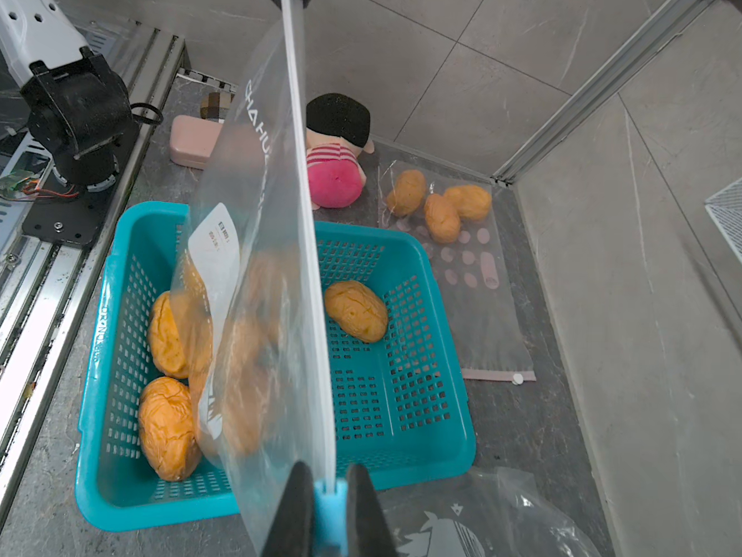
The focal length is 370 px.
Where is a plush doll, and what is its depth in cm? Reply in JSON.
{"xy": [337, 164], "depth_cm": 55.5}
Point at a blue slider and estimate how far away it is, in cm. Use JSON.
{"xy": [331, 517], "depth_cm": 7.4}
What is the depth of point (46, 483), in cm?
32.9
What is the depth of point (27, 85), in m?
0.35
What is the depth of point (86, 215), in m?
0.44
